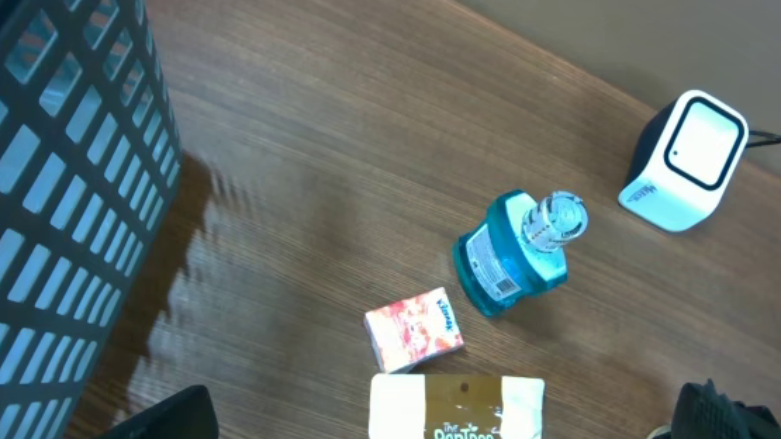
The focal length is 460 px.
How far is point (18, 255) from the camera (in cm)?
19.2
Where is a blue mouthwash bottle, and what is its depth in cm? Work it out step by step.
Pixel: (507, 253)
Endpoints: (501, 197), (544, 292)
Size in pixels = √((544 − 501)² + (292 − 197)²) = 104 px
Physical size ≈ 7.3 cm
Distance from the camera = focal length × physical size ÷ size in pixels = 460 × 7.3 ÷ 104 = 32.3 cm
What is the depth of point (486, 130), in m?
0.494
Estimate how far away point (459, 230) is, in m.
0.451
